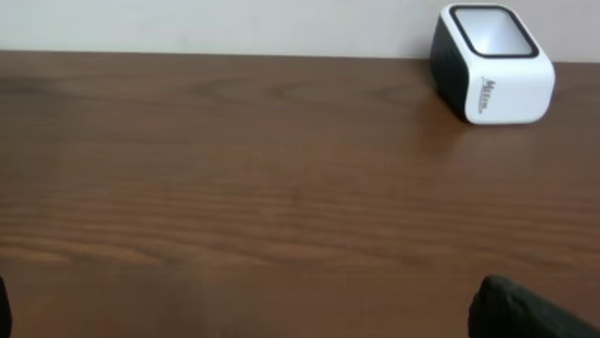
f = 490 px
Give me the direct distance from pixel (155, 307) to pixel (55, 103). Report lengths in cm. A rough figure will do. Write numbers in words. Twenty-eight centimetres
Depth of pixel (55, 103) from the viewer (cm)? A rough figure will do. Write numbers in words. Forty-seven centimetres
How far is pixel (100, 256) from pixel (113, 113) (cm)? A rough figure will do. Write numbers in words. Nineteen centimetres
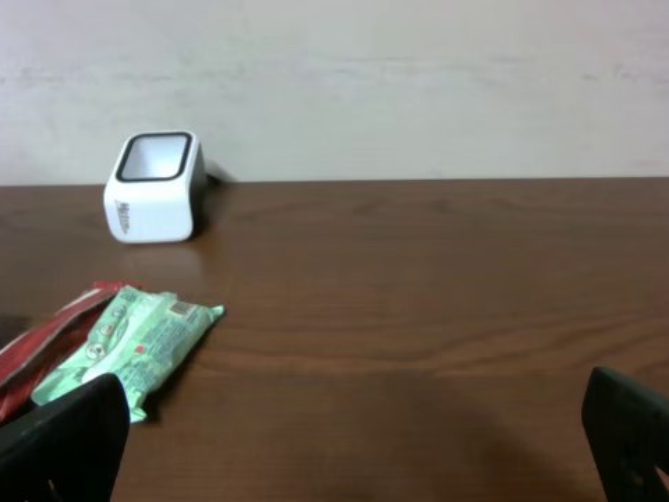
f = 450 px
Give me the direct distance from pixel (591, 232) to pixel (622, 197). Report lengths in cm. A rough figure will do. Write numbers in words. Eleven centimetres
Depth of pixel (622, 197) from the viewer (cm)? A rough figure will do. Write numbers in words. Fifty-four centimetres
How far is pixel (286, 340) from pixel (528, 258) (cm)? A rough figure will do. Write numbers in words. Twenty-five centimetres
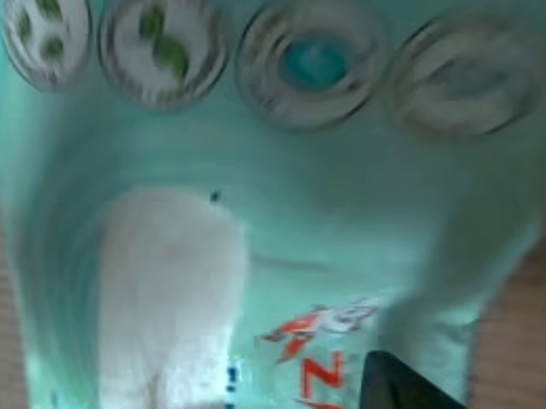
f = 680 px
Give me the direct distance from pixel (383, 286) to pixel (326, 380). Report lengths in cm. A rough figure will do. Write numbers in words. Two centimetres
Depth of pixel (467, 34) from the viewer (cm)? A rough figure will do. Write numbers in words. Nine centimetres
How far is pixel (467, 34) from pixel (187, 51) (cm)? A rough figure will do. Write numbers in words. Four centimetres
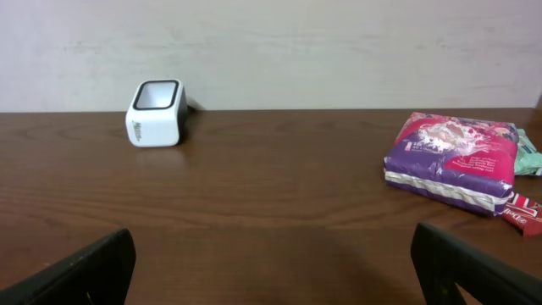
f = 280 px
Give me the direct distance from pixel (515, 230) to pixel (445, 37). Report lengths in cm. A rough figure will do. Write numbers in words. Thirty-eight centimetres
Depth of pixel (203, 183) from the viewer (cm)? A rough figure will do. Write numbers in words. Thirty-nine centimetres
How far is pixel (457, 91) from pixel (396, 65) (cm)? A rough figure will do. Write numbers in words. Fifteen centimetres
